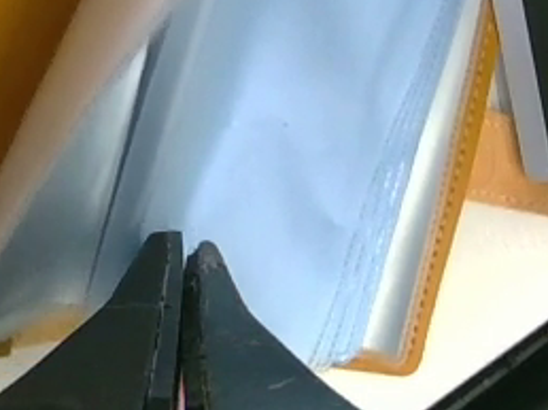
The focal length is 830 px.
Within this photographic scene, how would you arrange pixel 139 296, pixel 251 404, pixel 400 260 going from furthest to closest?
pixel 400 260, pixel 139 296, pixel 251 404

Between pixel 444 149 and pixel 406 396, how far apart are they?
6.0cm

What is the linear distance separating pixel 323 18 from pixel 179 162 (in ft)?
0.132

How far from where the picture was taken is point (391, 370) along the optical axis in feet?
0.652

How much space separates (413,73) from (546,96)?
37 mm

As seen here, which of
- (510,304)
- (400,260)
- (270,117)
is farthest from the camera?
(510,304)

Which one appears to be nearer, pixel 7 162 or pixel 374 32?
pixel 7 162

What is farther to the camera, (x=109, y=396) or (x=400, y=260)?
(x=400, y=260)

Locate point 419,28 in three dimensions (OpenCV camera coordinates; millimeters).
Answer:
(30, -36, 174)

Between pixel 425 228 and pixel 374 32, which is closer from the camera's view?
pixel 374 32

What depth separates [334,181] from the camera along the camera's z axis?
16.8 centimetres

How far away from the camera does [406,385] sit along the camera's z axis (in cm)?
20.5

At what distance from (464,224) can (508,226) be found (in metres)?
0.014

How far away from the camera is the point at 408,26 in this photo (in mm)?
172

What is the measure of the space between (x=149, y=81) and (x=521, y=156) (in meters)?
0.101

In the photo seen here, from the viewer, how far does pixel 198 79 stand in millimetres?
143

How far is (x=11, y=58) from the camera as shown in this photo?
0.122m

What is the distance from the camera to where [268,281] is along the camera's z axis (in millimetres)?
163

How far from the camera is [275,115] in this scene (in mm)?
156

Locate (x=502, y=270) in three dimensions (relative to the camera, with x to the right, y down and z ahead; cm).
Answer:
(5.5, 1.6, 21.2)

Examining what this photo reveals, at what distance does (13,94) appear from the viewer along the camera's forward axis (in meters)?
0.125

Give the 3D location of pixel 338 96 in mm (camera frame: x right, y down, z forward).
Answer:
(12, -21, 164)
